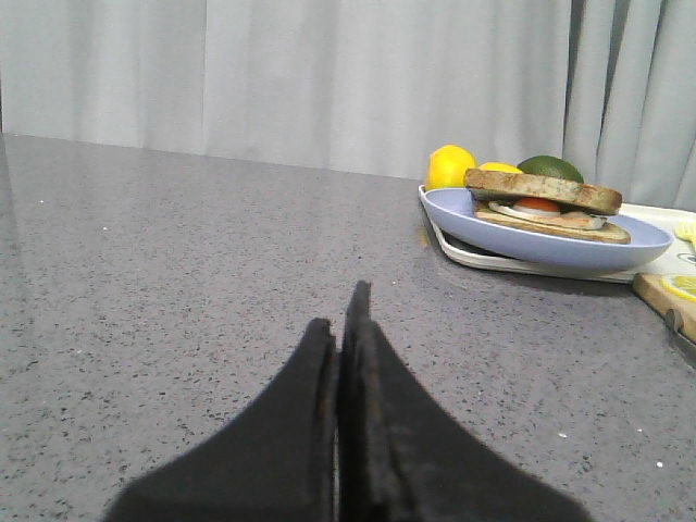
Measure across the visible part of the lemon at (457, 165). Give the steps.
Physical size ≈ 5.8 cm
Edge pixels: (428, 169), (476, 163)
Apparent size = √((476 − 428)² + (169 − 163)²) = 48 px
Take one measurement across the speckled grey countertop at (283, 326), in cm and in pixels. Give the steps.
Physical size ≈ 42.2 cm
Edge pixels: (24, 326), (662, 326)
Apparent size = 662 − 24 = 638 px
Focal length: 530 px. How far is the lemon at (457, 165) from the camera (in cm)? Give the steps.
Depth = focal length × physical size / apparent size = 530 × 5.8 / 48 = 64.0 cm
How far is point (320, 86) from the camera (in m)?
0.74
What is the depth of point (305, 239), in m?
0.49
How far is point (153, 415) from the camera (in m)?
0.25
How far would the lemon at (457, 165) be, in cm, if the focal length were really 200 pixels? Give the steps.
Depth = focal length × physical size / apparent size = 200 × 5.8 / 48 = 24.2 cm
